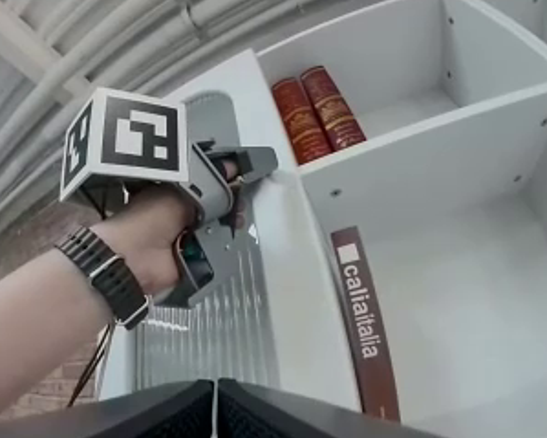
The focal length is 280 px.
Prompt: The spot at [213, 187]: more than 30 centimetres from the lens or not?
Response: No

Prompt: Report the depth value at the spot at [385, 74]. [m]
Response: 0.574 metres

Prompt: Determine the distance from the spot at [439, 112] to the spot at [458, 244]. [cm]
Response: 32.6 centimetres

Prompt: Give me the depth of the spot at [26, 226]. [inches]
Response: 51.5 inches

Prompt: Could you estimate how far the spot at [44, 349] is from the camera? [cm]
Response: 11.2 centimetres

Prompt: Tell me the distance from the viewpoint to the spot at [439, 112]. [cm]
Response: 59.1 centimetres

